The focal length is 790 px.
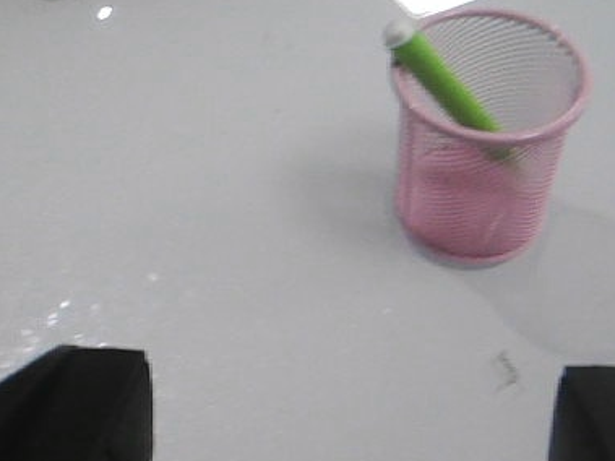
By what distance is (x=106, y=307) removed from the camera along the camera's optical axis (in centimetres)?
40.2

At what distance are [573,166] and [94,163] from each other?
27.1cm

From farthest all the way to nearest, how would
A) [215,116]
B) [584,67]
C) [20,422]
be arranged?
[215,116], [584,67], [20,422]

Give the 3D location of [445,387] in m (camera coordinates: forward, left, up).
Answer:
(0.367, -0.064, -0.073)

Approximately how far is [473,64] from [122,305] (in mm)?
211

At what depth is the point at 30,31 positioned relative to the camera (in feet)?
1.737

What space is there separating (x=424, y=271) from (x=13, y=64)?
29.1 cm

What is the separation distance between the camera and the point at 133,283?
0.410 metres

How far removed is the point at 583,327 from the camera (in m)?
0.382

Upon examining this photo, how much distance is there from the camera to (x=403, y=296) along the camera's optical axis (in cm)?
39.8

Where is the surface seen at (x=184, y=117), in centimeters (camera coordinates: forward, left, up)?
(47.8, 7.3, 6.7)

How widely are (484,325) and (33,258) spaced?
0.760ft

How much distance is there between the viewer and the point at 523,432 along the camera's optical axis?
1.157ft

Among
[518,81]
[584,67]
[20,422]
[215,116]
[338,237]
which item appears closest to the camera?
[20,422]

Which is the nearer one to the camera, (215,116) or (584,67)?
(584,67)

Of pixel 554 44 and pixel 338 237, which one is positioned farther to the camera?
pixel 338 237

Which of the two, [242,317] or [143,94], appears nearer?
[242,317]

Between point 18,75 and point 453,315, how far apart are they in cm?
30.6

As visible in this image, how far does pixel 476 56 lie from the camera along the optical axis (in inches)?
15.19

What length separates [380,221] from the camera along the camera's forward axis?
0.425 m

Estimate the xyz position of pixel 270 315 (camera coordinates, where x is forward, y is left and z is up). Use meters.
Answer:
(0.395, 0.018, -0.042)

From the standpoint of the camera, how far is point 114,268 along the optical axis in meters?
0.416

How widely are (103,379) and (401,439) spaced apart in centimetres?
26.9
